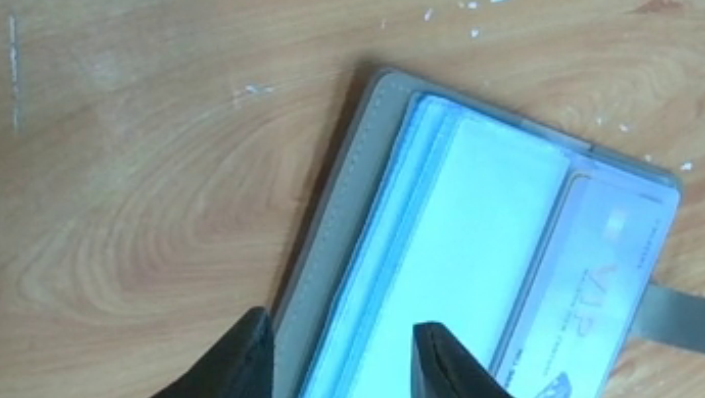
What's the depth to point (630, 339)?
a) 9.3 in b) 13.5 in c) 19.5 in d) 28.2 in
b
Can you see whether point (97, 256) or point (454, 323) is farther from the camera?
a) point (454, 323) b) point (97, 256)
a
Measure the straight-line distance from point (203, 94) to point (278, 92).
0.8 in
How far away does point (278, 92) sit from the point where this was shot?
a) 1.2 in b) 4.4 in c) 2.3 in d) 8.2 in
d
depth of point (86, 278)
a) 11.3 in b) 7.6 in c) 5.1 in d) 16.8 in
b
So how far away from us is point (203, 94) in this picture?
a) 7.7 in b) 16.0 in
a
